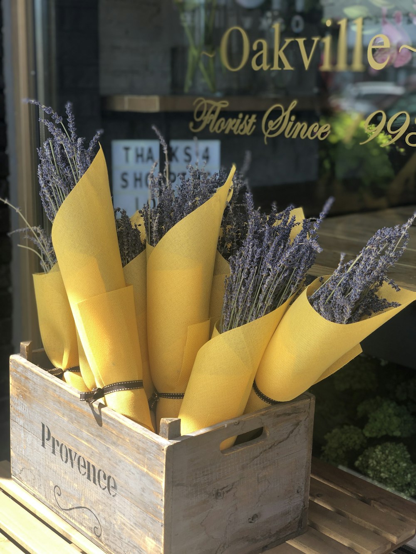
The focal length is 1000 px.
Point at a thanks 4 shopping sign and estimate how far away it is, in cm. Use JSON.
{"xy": [144, 161], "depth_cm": 238.6}
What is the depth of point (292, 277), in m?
1.343
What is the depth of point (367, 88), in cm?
204.7
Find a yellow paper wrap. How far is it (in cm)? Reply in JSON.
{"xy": [101, 289], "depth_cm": 137.5}
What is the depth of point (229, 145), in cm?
219.4
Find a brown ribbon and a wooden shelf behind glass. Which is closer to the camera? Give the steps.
Brown ribbon: at (109, 390), depth ≈ 139.2 cm
Wooden shelf behind glass: at (189, 101), depth ≈ 225.2 cm
Depths: 139.2 < 225.2
Closer to the camera: brown ribbon
